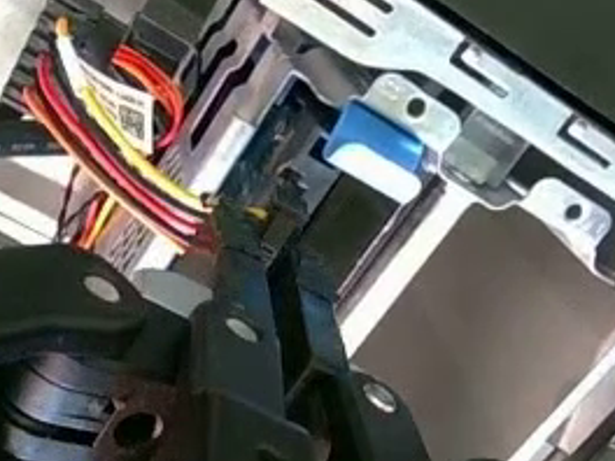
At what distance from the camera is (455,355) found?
258mm

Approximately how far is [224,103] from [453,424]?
104 mm

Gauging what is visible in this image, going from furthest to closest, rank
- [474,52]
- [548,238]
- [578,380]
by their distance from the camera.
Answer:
1. [548,238]
2. [578,380]
3. [474,52]

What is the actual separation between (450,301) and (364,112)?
125 mm

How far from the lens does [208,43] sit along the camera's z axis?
0.240 m

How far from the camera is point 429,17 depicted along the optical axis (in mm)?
144

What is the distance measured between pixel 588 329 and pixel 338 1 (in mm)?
106

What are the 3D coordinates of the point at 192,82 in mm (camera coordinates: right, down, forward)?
(-28, -35, 227)

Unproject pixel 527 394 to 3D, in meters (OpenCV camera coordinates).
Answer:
(0.051, 0.039, 0.222)

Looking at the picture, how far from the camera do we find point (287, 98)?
17.1 centimetres

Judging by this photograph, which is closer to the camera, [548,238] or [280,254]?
[280,254]

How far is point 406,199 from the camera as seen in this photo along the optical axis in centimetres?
16.1

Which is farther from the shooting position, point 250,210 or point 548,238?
point 548,238

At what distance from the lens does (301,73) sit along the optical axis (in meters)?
0.168

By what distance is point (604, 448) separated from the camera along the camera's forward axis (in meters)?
0.175

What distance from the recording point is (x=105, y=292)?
0.110 metres

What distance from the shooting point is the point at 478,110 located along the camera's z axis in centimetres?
16.7

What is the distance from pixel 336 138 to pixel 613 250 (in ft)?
0.176

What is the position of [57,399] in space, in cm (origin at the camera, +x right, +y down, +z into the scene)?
(-3.0, 2.0, 10.7)

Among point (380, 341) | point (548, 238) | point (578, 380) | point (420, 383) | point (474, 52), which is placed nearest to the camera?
point (474, 52)

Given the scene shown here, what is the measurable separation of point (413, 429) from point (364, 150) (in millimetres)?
53

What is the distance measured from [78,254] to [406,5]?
62 mm
